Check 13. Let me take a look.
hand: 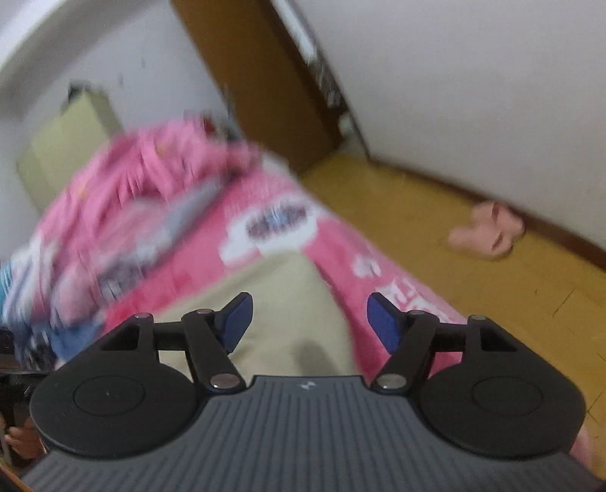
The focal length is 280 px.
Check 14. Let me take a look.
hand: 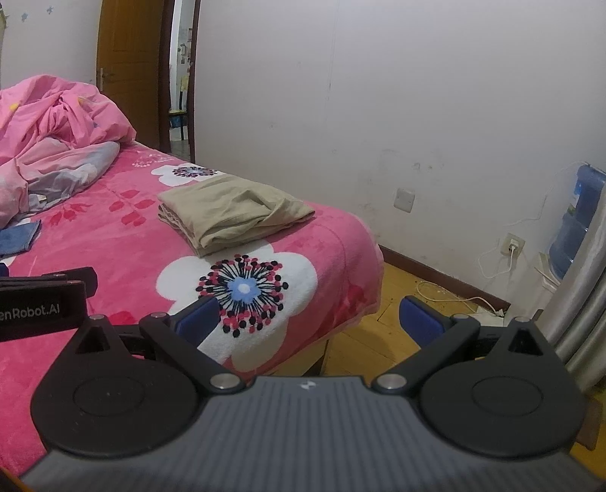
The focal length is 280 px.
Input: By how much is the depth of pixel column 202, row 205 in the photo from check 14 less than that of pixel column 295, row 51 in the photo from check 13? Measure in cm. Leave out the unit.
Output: 180.2
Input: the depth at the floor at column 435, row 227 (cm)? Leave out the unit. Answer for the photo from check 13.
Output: 105.2
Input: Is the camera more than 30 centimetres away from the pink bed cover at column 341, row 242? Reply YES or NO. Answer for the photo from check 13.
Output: YES.
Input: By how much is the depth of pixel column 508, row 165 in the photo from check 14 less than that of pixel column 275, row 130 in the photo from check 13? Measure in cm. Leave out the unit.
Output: 140.4
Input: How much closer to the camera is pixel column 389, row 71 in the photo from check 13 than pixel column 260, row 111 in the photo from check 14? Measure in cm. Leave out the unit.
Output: 41.1
